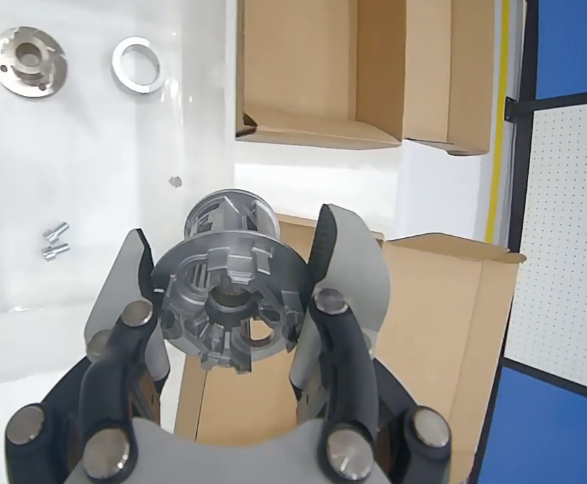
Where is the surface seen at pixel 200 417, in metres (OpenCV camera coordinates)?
(-0.108, 0.203, 0.370)

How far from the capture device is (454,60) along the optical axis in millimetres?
524

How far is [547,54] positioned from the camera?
1794mm

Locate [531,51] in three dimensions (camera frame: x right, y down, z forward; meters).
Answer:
(1.347, -1.061, 1.857)

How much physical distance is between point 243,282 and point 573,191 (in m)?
2.21

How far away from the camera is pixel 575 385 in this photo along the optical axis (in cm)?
167.9

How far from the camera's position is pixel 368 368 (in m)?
0.08

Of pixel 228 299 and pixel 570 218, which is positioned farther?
pixel 570 218

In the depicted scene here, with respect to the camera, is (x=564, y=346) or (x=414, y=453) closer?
(x=414, y=453)

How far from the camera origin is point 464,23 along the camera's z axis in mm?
511

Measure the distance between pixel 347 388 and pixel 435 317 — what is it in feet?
1.45

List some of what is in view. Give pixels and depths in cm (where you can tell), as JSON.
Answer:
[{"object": "clear plastic tray", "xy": [231, 62]}, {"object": "grey slotted cast-metal hub", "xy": [232, 292], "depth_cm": 11.2}]

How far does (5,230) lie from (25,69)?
0.455ft

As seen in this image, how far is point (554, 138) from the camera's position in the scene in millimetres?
1819

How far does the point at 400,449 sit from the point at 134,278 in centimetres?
8.1

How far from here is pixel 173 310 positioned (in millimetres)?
106

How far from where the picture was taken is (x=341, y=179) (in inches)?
17.77

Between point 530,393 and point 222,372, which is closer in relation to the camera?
point 222,372
